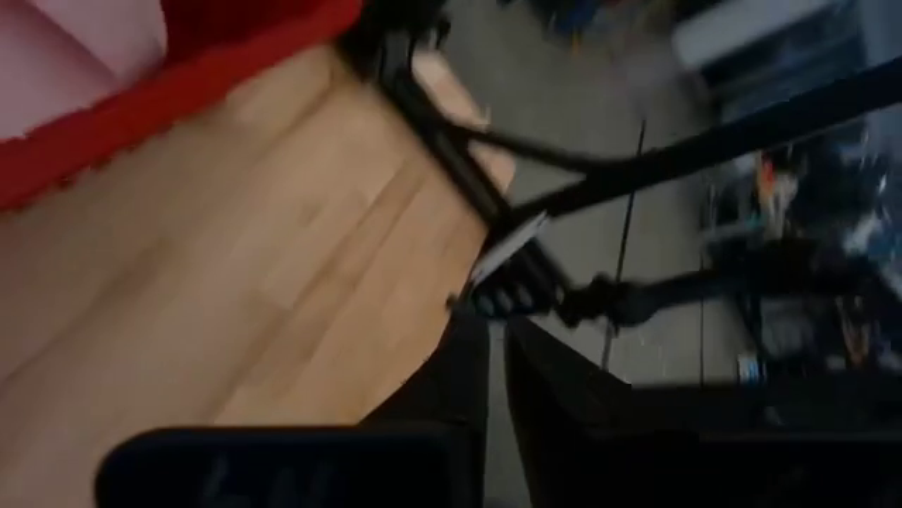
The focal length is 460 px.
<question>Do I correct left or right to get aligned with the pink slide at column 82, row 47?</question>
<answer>left</answer>
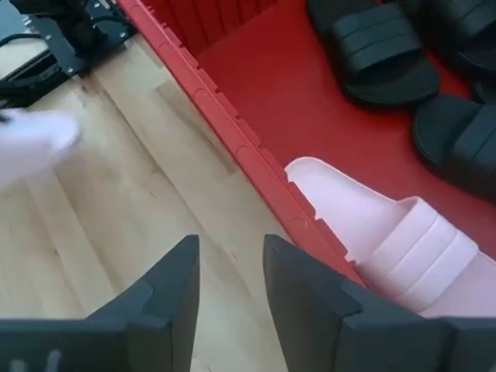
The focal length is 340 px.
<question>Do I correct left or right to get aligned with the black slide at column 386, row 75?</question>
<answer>right</answer>
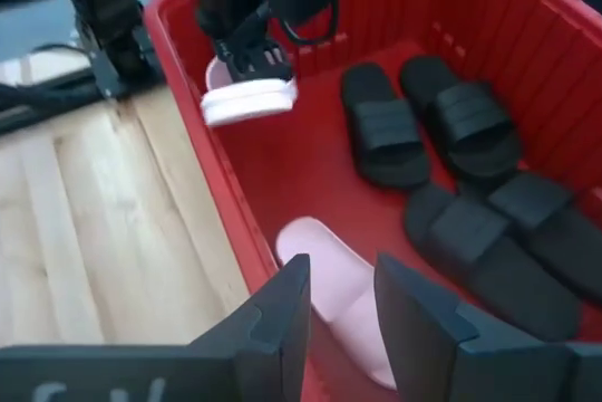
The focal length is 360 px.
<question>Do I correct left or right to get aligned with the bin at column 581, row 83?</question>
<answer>right</answer>
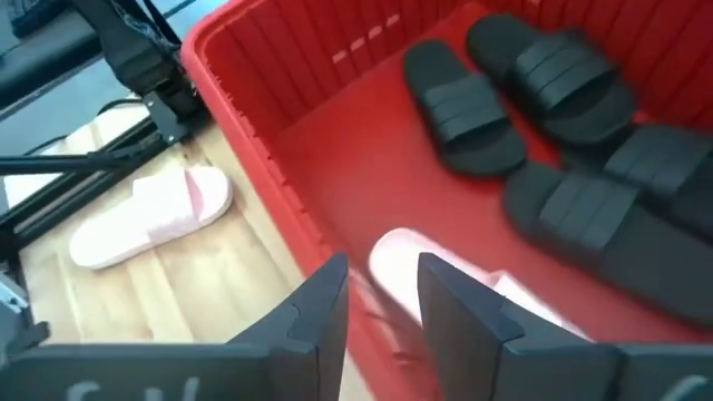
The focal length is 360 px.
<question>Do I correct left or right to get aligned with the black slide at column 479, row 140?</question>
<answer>right</answer>
